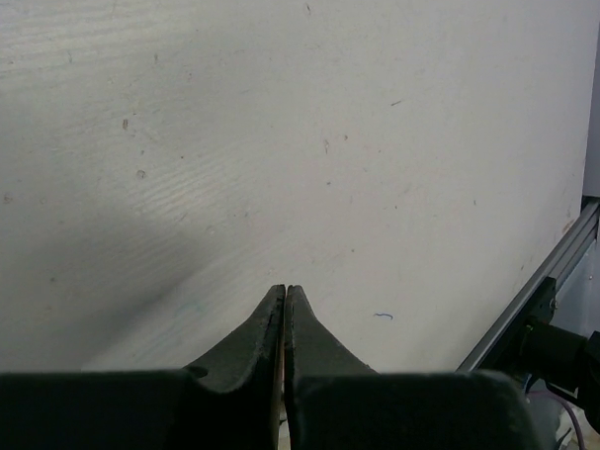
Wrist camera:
The range from the camera to the point at [239, 344] is 89 mm.
Along the camera's viewing axis, the point at [173, 46] is 145 mm out.
The distance between the lens and the point at [383, 198] is 245 mm.
The distance from the camera to the point at [441, 231] comes out to 302 mm.
From the camera's viewpoint, the farther of the point at [65, 59] and the point at [504, 212] is the point at [504, 212].
As far as I can tell, the point at [238, 241] is 182 mm from the camera.
Taking depth into account, the point at [504, 212] and the point at [239, 344] are 362 mm apart.
